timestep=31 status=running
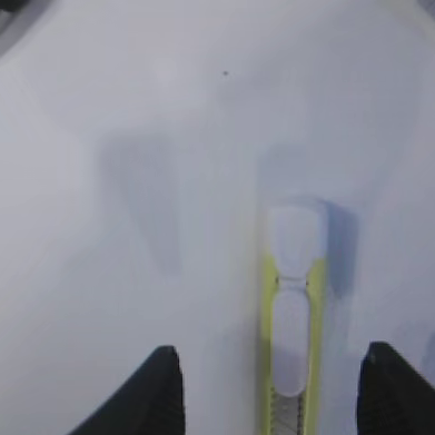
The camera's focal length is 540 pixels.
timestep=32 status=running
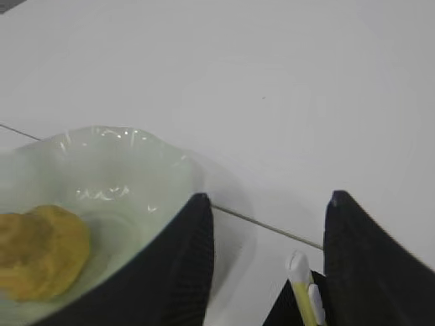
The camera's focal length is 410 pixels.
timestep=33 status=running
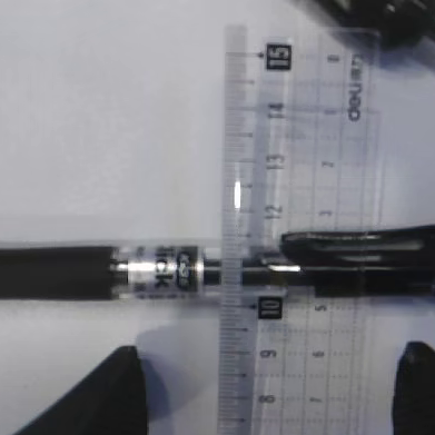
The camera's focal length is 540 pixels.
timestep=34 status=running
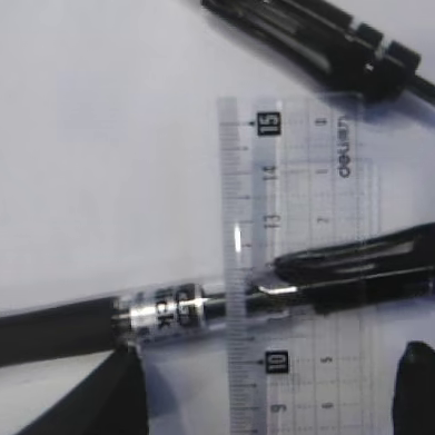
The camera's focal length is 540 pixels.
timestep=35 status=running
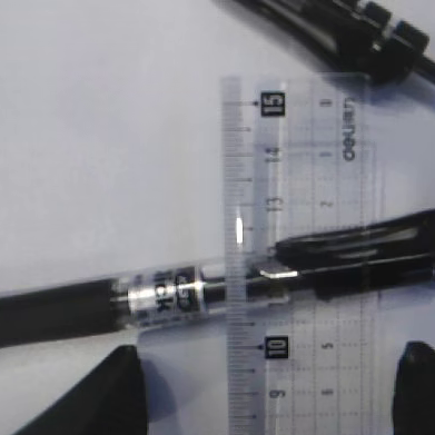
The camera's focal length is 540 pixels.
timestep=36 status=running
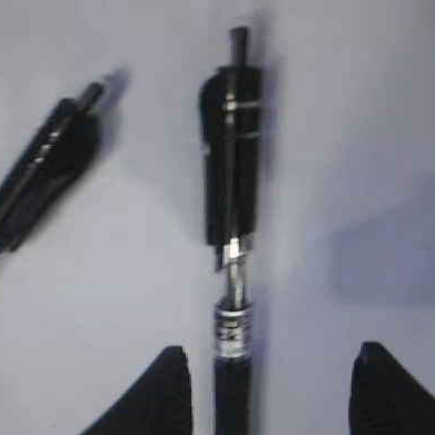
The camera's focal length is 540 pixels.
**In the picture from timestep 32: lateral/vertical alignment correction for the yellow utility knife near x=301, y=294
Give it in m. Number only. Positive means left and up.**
-0.02, -0.11

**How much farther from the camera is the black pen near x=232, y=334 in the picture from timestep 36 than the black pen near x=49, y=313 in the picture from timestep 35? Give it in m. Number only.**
0.04

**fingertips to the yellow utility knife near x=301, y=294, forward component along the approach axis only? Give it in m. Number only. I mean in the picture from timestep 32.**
0.07

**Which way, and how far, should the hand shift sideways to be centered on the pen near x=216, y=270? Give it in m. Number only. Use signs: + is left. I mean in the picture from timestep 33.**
+0.01

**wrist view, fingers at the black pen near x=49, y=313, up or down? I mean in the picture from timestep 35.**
up

